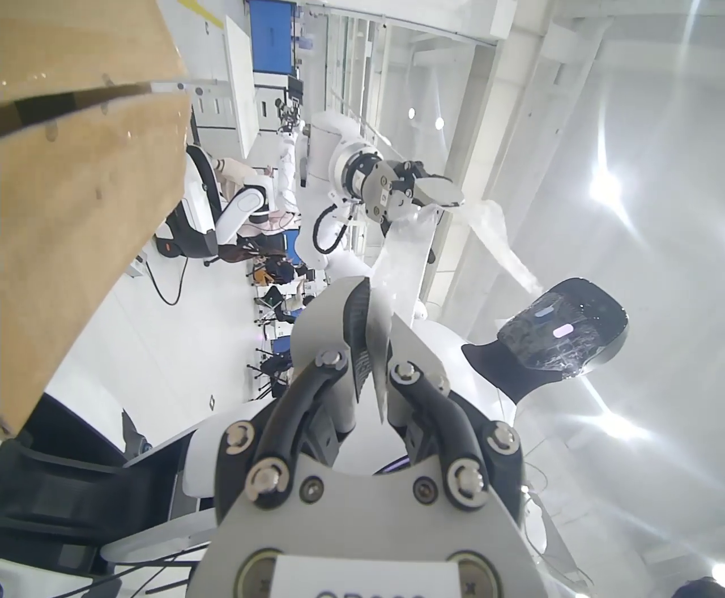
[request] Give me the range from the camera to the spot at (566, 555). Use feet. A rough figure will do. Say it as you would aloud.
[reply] thirteen feet
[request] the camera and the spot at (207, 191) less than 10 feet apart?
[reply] yes
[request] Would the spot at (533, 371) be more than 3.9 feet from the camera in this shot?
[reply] no
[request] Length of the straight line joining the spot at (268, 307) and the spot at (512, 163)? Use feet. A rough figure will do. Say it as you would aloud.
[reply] sixteen feet
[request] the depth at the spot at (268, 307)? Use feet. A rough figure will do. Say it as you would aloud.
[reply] sixteen feet
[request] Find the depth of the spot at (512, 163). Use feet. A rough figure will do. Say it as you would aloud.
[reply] fourteen feet
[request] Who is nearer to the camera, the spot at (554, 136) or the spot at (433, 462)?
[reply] the spot at (433, 462)
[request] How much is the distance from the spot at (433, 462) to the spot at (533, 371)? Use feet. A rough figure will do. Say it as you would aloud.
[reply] two feet
